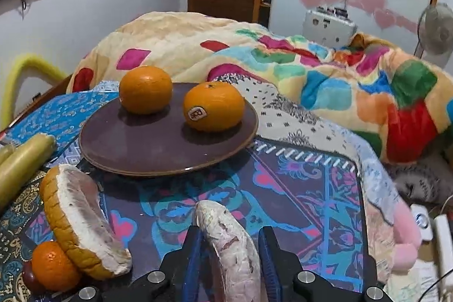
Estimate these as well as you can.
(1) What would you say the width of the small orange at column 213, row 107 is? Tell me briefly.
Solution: Something like 2.4in.
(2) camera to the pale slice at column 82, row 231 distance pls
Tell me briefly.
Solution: I'd estimate 4.4in.
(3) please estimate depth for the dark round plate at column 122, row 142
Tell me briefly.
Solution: Roughly 8.8in from the viewpoint.
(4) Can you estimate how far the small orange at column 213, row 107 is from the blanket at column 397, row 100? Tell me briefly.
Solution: Looks like 20.9in.
